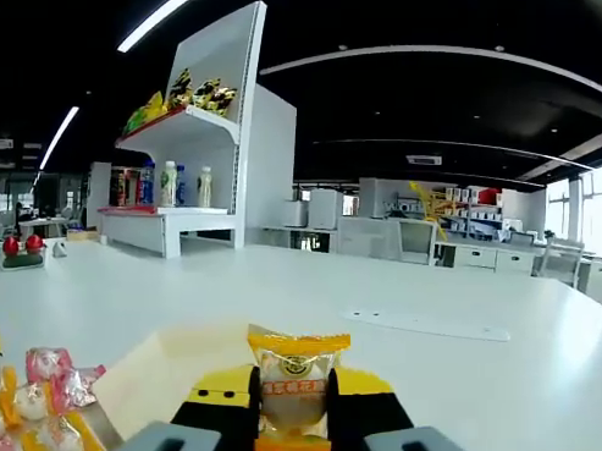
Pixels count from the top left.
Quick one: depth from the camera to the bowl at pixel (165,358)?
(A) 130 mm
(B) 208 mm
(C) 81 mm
B
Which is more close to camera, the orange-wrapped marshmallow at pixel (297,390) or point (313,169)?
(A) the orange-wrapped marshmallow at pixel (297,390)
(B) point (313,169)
A
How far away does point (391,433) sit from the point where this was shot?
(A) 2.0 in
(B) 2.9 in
A
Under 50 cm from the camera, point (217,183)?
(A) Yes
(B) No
B
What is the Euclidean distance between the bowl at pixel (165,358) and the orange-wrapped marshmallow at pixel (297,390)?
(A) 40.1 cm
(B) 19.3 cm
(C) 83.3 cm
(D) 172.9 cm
B
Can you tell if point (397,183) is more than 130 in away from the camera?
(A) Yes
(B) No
A
